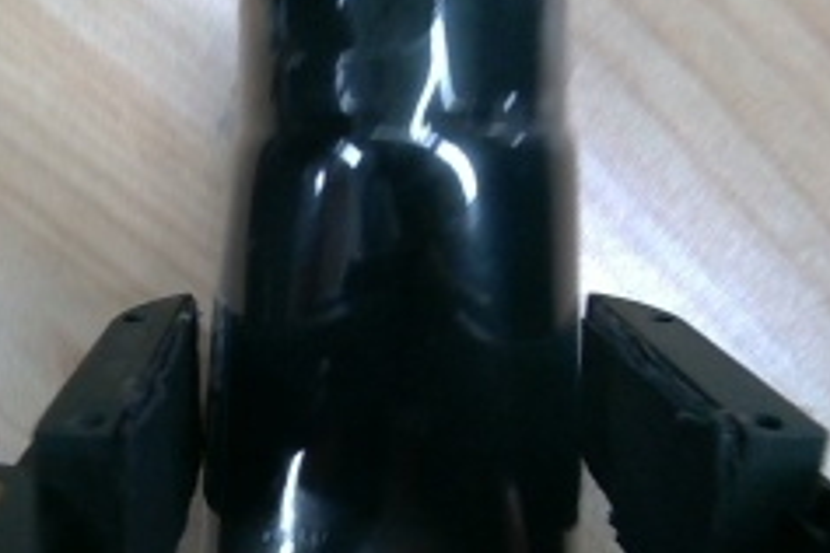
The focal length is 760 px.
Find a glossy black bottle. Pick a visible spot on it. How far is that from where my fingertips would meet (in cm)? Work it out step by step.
Where the fingertips would meet: pixel (384, 351), depth ~ 11.2 cm
Glossy black bottle: pixel (393, 456), depth ~ 7.0 cm
Forward = object depth - fingertip depth = 7.0 - 11.2 = -4.2 cm
Right of the fingertips ~ -0.2 cm
Down from the fingertips ~ 0.7 cm
Total distance = sqrt(forward**2 + right**2 + down**2) = sqrt((-4.2)**2 + (-0.2)**2 + 0.7**2) = 4.3 cm
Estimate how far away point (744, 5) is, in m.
0.112
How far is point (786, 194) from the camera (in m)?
0.112
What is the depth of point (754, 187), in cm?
11.2
